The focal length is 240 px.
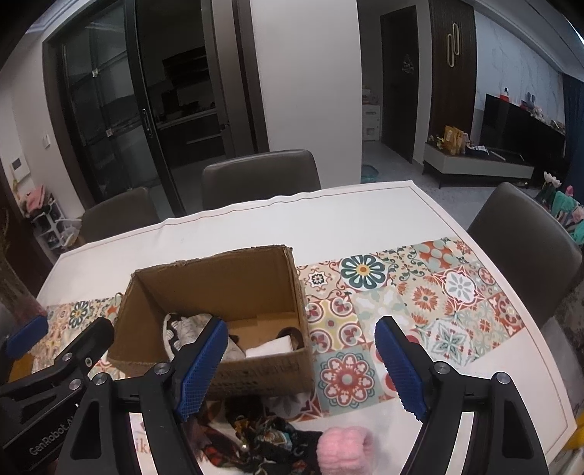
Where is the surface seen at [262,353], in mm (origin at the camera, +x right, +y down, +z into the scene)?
(-44, 167, 314)

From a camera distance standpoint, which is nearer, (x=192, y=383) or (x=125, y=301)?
(x=192, y=383)

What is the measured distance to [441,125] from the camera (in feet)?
6.641

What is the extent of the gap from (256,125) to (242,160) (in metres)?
0.729

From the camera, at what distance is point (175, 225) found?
0.669 metres

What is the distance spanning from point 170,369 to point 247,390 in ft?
0.713

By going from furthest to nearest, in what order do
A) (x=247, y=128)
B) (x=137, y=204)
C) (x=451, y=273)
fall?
(x=247, y=128), (x=137, y=204), (x=451, y=273)

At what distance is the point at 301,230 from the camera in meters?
0.575

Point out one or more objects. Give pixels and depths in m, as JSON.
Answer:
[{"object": "scarf", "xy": [274, 445], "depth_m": 0.191}, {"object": "pink fuzzy roll", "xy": [345, 454], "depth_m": 0.160}]

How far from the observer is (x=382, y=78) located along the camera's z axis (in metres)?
2.835

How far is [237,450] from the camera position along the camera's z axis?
0.205m

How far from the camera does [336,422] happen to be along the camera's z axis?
0.242m

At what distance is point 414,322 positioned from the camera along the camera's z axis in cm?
34.6

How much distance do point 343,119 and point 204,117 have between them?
241.4cm

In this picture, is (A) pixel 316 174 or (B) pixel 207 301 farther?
(A) pixel 316 174

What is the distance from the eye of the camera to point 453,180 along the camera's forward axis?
209.5cm

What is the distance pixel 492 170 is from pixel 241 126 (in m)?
2.719

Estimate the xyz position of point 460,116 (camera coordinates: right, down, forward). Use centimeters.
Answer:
(189.4, -144.2, 193.4)
